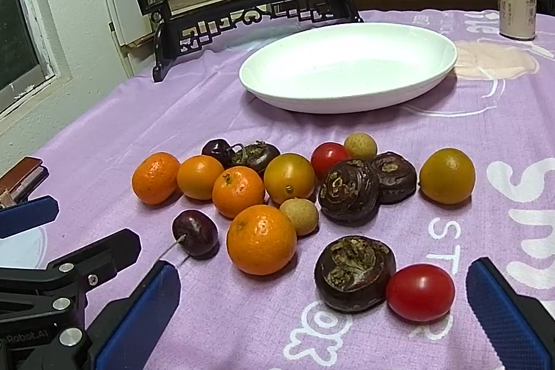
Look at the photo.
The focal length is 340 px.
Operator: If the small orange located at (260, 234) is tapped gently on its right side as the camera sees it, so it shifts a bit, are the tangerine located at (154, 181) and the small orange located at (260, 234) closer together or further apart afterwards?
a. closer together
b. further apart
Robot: a
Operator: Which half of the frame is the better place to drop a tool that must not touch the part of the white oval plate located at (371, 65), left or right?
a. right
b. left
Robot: b
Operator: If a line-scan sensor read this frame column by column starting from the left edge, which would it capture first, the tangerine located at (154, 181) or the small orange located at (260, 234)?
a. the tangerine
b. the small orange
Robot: a
